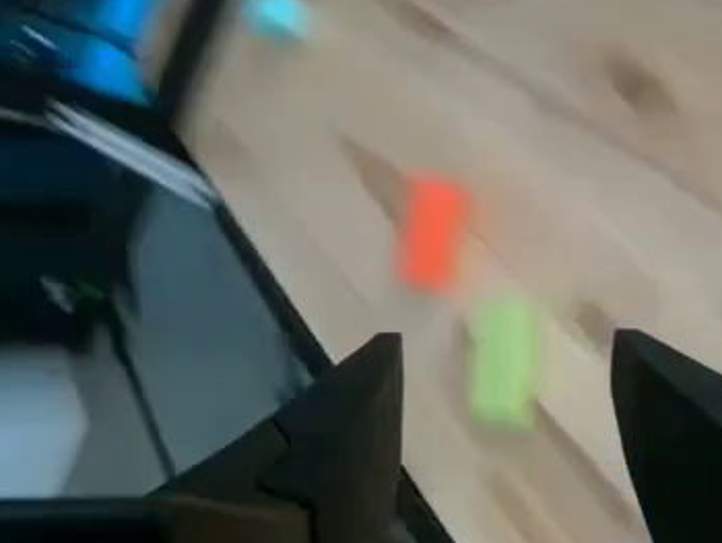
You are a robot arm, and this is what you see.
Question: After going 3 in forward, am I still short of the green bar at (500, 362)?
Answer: Yes.

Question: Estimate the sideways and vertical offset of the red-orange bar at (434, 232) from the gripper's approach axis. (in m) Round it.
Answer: Left by 0.02 m; down by 0.07 m.

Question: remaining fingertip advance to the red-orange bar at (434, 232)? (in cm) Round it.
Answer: 27 cm.

